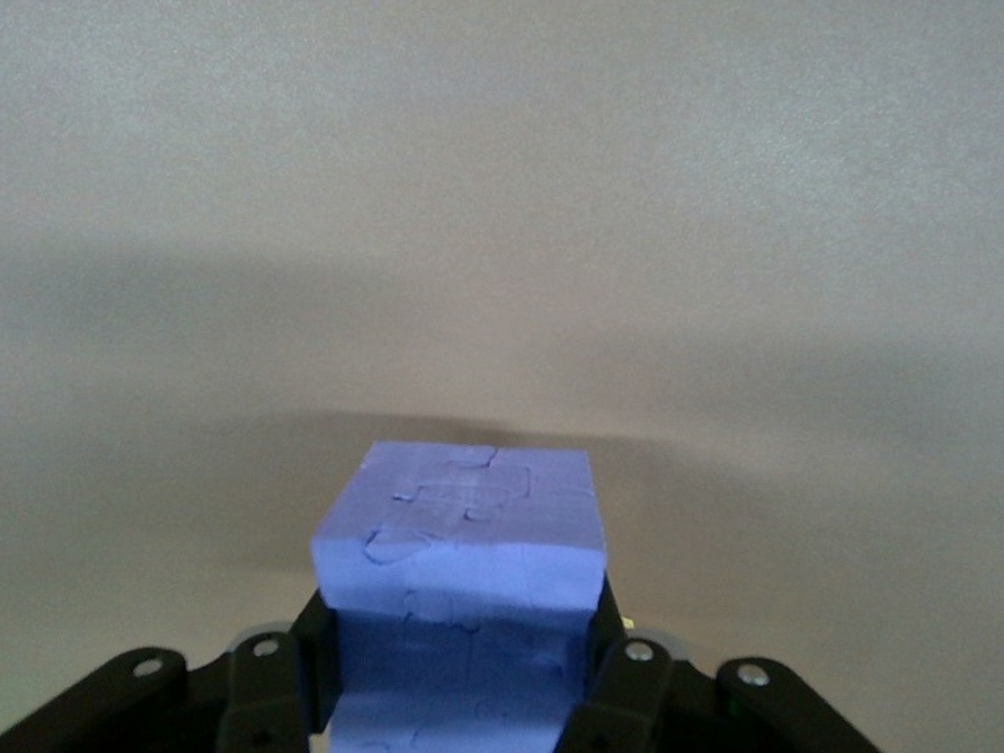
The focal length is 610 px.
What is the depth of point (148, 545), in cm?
24.6
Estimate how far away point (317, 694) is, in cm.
12.2
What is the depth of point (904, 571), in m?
0.242
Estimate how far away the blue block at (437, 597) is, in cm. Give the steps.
True size ≈ 5.9 cm
Opposite edges: (323, 597), (598, 597)
Size in pixels = 598 - 323 = 275 px
Distance from the camera = focal length · true size / size in pixels = 610 · 5.9 / 275 = 13.1 cm
